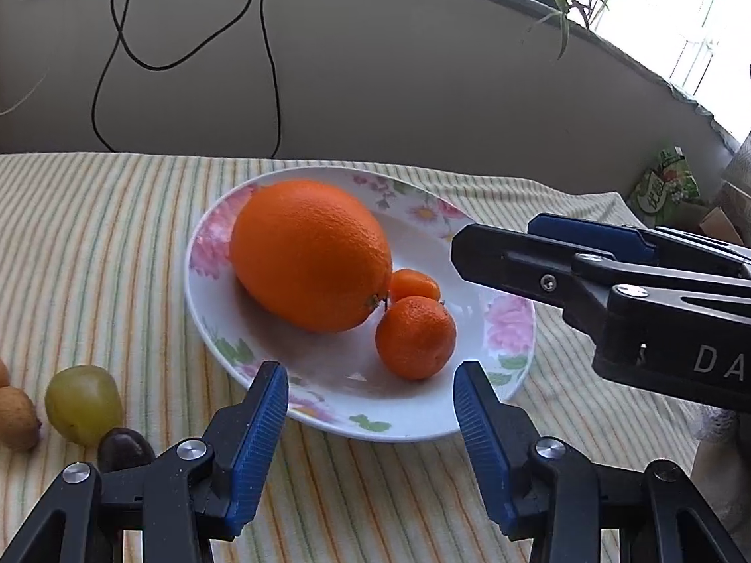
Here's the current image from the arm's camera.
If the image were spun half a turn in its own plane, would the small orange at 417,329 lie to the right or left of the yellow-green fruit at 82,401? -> left
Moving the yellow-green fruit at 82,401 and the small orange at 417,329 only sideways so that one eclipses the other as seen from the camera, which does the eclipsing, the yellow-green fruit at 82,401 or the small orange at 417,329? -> the yellow-green fruit
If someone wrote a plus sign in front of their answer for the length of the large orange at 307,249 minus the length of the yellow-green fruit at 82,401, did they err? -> no
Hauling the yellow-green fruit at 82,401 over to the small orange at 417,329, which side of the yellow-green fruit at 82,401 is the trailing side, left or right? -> left
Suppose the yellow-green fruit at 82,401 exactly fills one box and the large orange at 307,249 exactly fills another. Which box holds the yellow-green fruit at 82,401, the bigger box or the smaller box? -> the smaller box
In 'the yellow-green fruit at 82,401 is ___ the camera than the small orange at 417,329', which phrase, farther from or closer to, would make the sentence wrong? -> farther from
